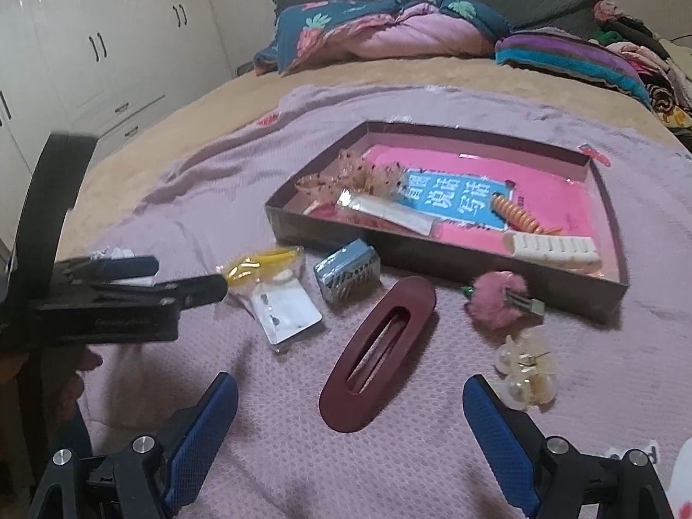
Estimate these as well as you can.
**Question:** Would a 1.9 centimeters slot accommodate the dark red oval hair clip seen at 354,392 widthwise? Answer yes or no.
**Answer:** No.

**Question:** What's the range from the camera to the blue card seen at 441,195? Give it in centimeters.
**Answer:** 30.1 centimeters.

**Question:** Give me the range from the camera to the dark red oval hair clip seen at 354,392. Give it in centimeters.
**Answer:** 17.6 centimeters.

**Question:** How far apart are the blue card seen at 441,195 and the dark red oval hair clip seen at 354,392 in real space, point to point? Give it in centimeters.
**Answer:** 21.8 centimeters.

